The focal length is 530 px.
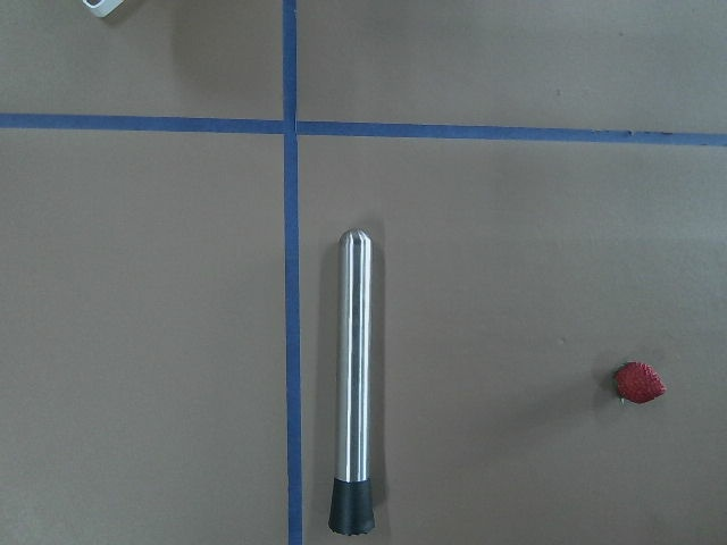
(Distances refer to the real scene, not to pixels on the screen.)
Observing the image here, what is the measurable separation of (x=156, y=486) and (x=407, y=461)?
176 mm

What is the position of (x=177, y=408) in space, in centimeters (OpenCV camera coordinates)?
(-12.8, 9.1, 36.4)

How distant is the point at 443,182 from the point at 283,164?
11.8 centimetres

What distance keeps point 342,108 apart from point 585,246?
0.212 metres

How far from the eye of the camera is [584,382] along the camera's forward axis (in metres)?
0.407

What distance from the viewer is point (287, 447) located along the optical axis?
375 millimetres

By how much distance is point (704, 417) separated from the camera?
421 millimetres

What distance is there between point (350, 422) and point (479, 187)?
0.195 m

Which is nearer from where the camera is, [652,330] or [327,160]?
[327,160]

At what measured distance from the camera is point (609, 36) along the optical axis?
41.0 centimetres

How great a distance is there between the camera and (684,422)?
41.8 cm

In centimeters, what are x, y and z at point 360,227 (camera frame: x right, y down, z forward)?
(-0.2, -3.5, 38.3)

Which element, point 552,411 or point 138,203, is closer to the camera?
point 138,203

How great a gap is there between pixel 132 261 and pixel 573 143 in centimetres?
33.4

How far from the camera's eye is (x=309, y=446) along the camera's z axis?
1.237 ft

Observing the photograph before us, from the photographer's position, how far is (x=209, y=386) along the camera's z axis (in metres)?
0.367

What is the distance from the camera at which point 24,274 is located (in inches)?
13.80

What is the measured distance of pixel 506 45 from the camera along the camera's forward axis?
1.306 ft

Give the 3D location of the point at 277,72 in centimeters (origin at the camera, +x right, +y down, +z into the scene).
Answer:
(-6.1, -14.4, 37.4)

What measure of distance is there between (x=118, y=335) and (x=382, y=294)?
0.184 m
